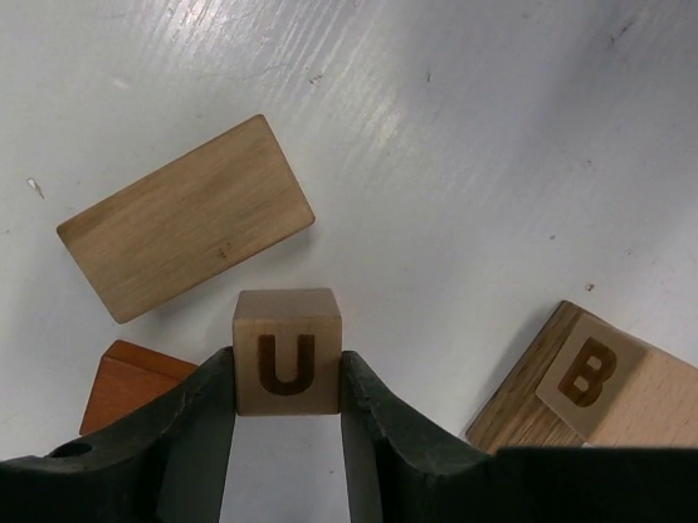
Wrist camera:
Teleop here, how wide is the tan rectangular block at 227,200 so I can set the jaws (inches)? A rough figure will do. Just the number. 1
From end to end, how long is the tan rectangular block at 227,200 (inches)? A rough figure will do. Just the number. 2
What is the distance between the camera and the tan rectangular block at 227,200 (inches)? A rough figure will do. Just the number. 5
